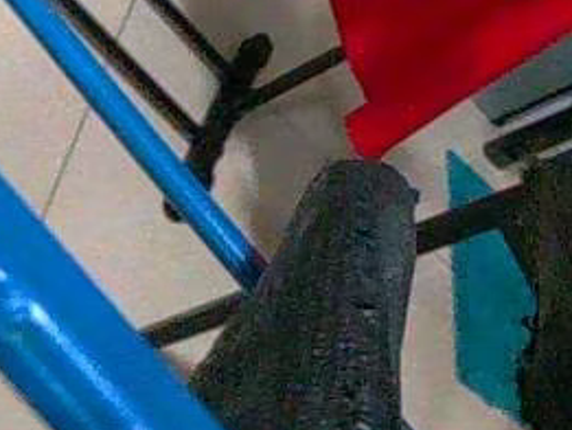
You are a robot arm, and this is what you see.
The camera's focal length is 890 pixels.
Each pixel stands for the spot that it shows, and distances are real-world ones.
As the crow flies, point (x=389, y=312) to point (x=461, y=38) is 80.6 cm.
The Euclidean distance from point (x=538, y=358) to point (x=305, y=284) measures 2.7 cm.
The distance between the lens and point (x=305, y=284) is 7.3 cm.
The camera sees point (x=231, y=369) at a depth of 6.9 cm.
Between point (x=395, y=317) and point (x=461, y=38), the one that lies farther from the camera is point (x=461, y=38).
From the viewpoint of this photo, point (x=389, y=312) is 7.4 cm away.
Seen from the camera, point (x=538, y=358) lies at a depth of 8.5 cm.
